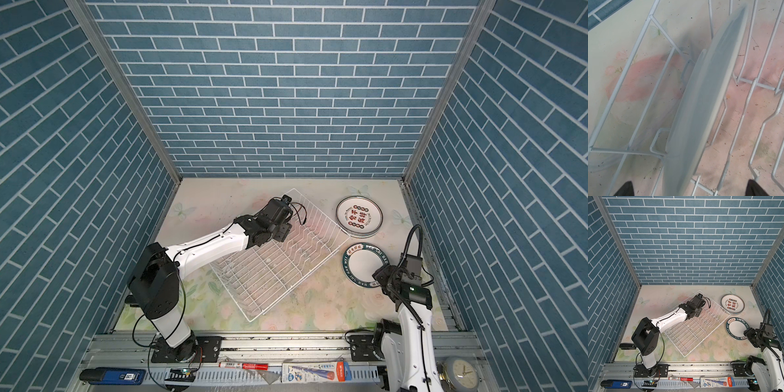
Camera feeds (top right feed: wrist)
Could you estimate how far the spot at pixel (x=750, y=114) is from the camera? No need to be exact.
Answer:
0.22 meters
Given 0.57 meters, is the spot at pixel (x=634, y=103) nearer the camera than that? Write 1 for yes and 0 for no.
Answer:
1
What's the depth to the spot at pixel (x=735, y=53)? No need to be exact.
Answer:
0.09 meters
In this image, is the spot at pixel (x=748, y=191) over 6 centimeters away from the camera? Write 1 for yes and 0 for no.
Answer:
1
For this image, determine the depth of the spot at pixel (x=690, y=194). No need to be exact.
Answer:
0.22 meters
